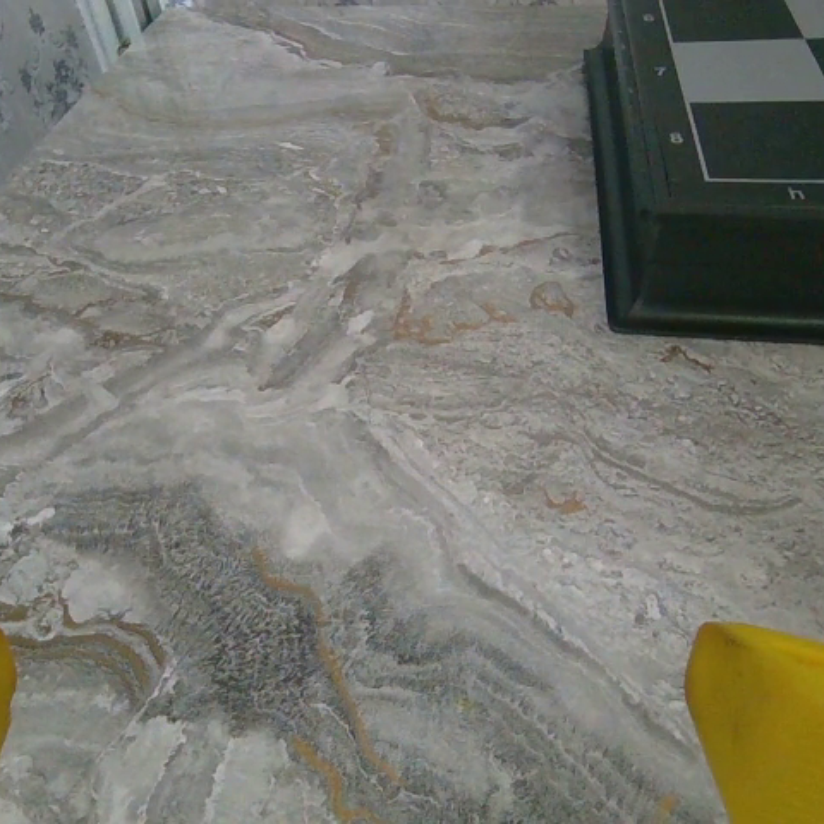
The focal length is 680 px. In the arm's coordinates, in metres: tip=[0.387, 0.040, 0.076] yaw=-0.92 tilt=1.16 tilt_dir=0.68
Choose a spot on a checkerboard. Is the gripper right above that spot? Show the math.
Checkerboard: pixel (776, 76)
Where the gripper would land: (369, 769)
Offset right in the image ~ 0.134 m
Offset up in the image ~ 0.179 m
Image right, in the arm's axes = (cos(yaw), sin(yaw)) = (cos(-0.92), sin(-0.92)) = (0.606, -0.796)
Image up, in the arm's axes = (-sin(yaw), cos(yaw)) = (0.796, 0.606)
Move = offset right * image right + offset up * image up = 0.134 * (0.606, -0.796) + 0.179 * (0.796, 0.606) = (0.224, 0.002) m
Goal = tip + move = (0.387, 0.040) + (0.224, 0.002) = (0.611, 0.042) m
Length of the move = sqrt(0.224**2 + 0.002**2) = 0.224 m
Lined up (within 0.02 m)? 0.224 >= 0.02, so no
